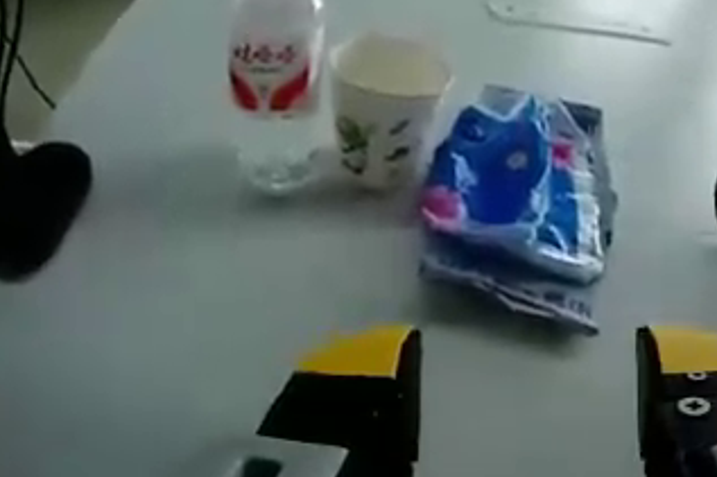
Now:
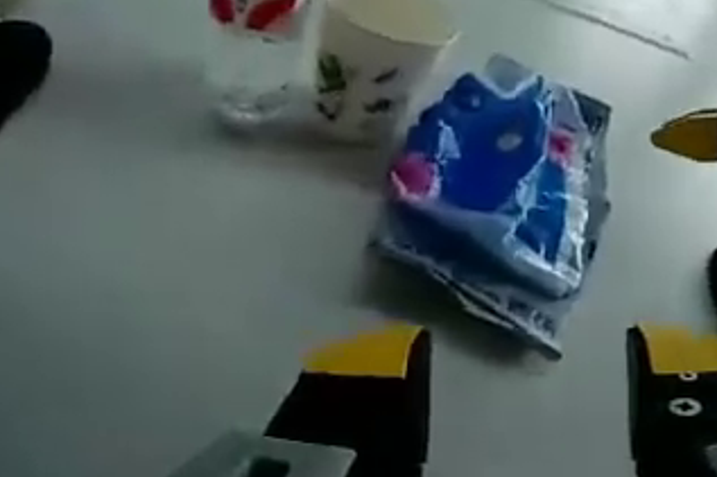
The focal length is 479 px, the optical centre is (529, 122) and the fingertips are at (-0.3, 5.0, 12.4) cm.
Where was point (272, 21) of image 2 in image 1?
[292, 101]
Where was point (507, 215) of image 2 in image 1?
[527, 222]
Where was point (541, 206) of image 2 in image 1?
[555, 209]
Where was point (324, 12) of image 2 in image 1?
[334, 84]
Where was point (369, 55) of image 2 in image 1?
[382, 113]
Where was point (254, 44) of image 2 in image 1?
[277, 123]
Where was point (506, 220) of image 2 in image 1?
[527, 226]
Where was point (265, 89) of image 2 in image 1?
[295, 159]
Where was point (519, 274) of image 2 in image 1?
[549, 270]
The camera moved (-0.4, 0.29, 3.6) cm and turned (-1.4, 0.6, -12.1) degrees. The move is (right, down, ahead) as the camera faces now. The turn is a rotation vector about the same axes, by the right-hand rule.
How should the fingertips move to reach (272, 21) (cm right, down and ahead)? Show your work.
In image 1: (292, 101)
Lens distortion: too large to triangulate
Estimated depth ≈ 19.3 cm
Right of the camera ≈ -11.8 cm
Down from the camera ≈ -4.6 cm
Offset = (right, down, depth) - fingertips = (-11.8, -4.6, 19.3) - (-0.3, 5.0, 12.4) = (-11.5, -9.6, 6.9) cm
If I closed now, would that point be between the fingertips? no
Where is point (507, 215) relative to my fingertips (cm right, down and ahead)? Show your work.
In image 1: (527, 222)
Lens distortion: small
Corrected for the turn = (527, 222) rotated by (1.4, -0.6, 12.1) degrees = (502, 207)
Shift in y = 207 - 215 = -8 px, too small to triangulate
Estimated depth ≈ 21.7 cm
Right of the camera = (x - centre x) * depth / focal length = (507 - 529) * 21.7 / 479 = -1.0 cm
Down from the camera = (y - centre y) * depth / focal length = (215 - 122) * 21.7 / 479 = 4.2 cm
Offset = (right, down, depth) - fingertips = (-1.0, 4.2, 21.7) - (-0.3, 5.0, 12.4) = (-0.7, -0.8, 9.3) cm
If I closed now, would that point be between the fingertips? no
